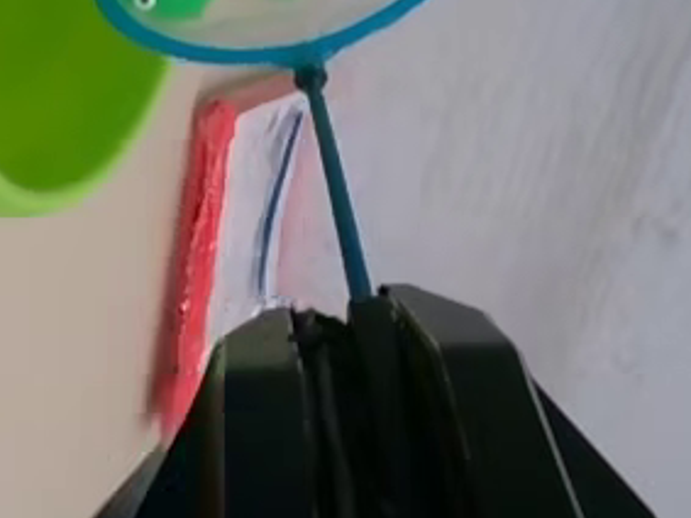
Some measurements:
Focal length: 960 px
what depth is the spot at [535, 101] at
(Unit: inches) Approximately 27.8in.
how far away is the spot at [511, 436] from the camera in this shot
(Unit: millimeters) Approximately 67mm.
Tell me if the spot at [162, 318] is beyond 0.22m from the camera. Yep.
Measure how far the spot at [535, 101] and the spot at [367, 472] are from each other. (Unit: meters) Approximately 0.664m.
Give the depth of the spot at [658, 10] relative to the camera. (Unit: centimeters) Approximately 65.8cm.
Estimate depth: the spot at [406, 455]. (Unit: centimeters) Approximately 6.9cm.
